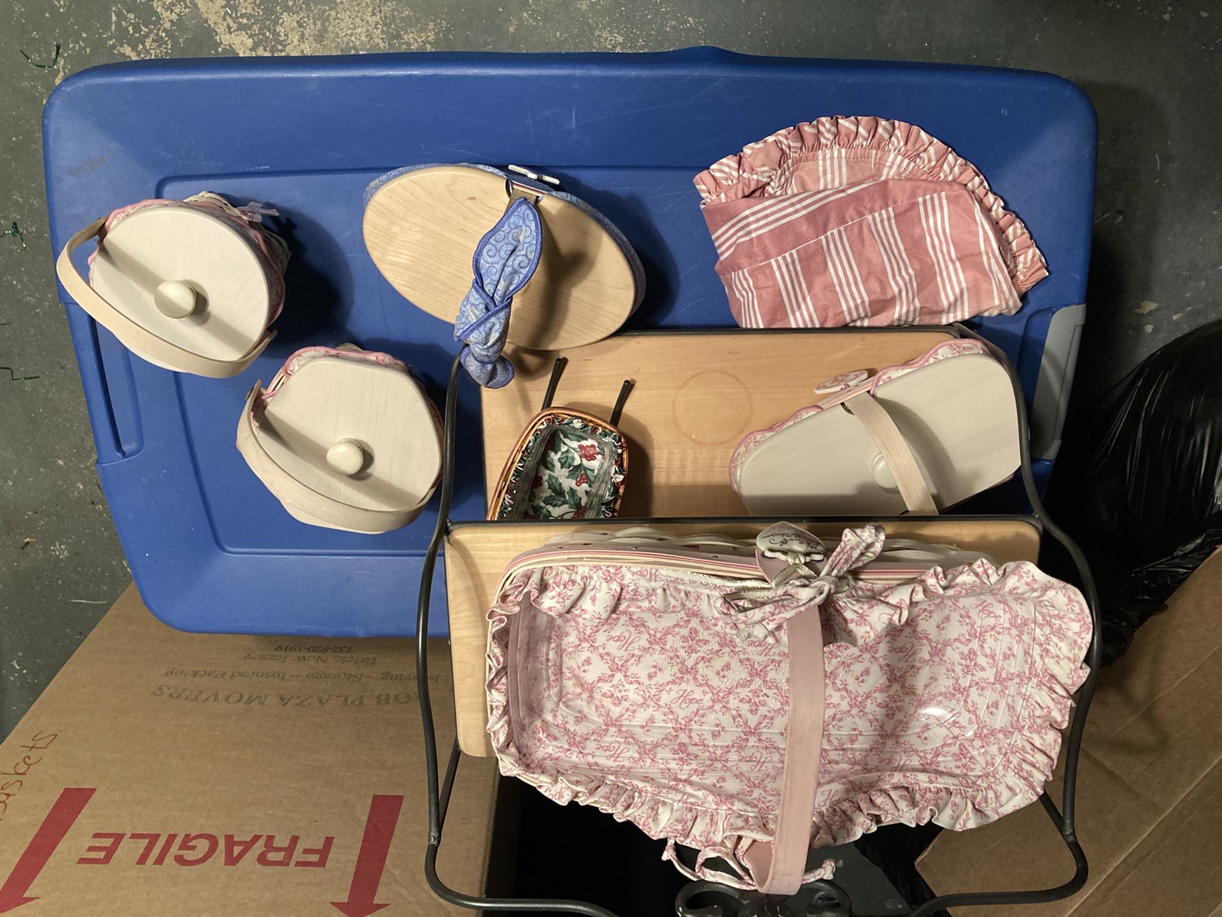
Tell me the distance between the camera and the blue plastic bin lid at pixel (345, 297). (in cm) Somewhere near 85.9cm.
Range to the rectangular wooden board at pixel (508, 540) (cm)? 70.5cm.
the pink striped fabric liner at pixel (862, 230) further from lens than the blue embroidered ribbon at pixel (496, 291)
(Y/N) Y
Compare the depth of the surface at (126, 425) and the pink floral fabric liner at pixel (721, 698); which is closer to the camera? Going with the pink floral fabric liner at pixel (721, 698).
I want to know how far the oval wooden basket lid at pixel (454, 229) is from the camera. (in cm) It's roughly 75.1cm from the lens.
